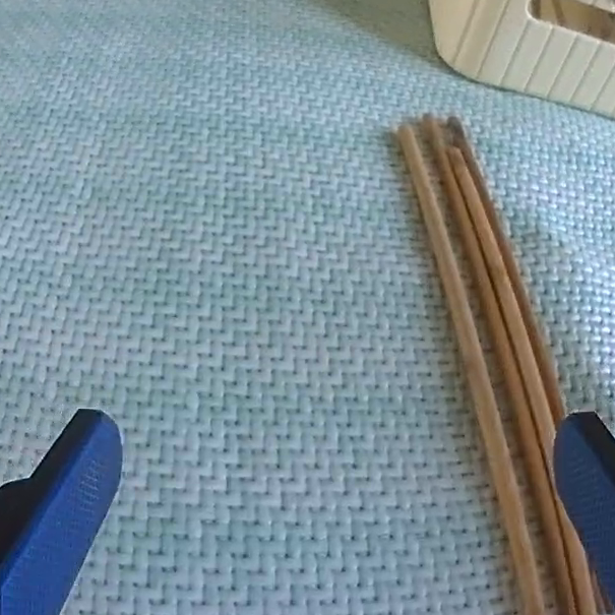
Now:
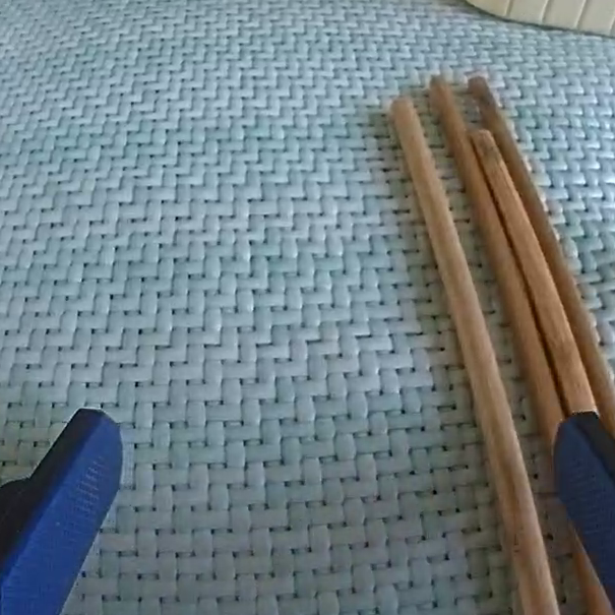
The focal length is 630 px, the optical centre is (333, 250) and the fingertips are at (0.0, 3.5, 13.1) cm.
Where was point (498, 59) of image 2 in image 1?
[467, 106]
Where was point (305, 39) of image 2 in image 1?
[341, 78]
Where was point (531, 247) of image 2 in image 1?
[485, 225]
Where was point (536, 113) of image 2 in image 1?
[489, 143]
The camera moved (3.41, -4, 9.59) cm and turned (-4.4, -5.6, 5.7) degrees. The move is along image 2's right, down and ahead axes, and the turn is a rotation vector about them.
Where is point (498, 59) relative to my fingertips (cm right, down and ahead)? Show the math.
Same point in image 1: (467, 106)
Lens distortion: too large to triangulate
Depth by eye: about 20.8 cm
Right of the camera: about 5.8 cm
Down from the camera: about -6.7 cm
Offset = (right, down, depth) - fingertips = (5.8, -6.7, 20.8) - (0.0, 3.5, 13.1) = (5.8, -10.2, 7.7) cm
Would closing now pinch that exact spot? no
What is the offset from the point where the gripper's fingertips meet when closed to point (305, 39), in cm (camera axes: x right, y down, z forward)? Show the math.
Same point in image 1: (341, 78)
Lens distortion: small
Corrected for the turn = (341, 78) rotated by (4.4, 5.6, -5.7) degrees = (384, 21)
Disparity in x = 384 - 305 = 79 px
Pixels from centre = 384 - 333 = 51 px
Depth = (focal length * move right - pixels from centre * move ahead) / disparity = (630 * 3.41 - 51 * 9.59) / 79 = (2148.3 - 489.09) / 79 = 1659.21 / 79 = 21.0 cm
Right of the camera: about -1.0 cm
Down from the camera: about -7.3 cm
Offset = (right, down, depth) - fingertips = (-1.0, -7.3, 21.0) - (0.0, 3.5, 13.1) = (-1.0, -10.8, 7.9) cm
Would closing now pinch that exact spot? no
